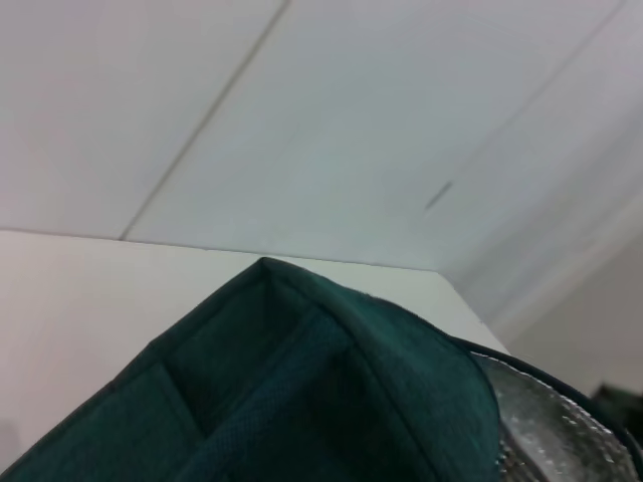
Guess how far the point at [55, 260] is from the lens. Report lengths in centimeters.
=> 41.7 centimeters
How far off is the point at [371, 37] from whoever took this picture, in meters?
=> 0.457 meters
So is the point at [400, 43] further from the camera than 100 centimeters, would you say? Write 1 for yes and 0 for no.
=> 0
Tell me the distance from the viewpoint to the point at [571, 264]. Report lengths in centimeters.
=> 140.4 centimeters
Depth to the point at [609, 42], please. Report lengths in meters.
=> 0.670 meters
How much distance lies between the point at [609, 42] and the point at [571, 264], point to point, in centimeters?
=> 82.5 centimeters
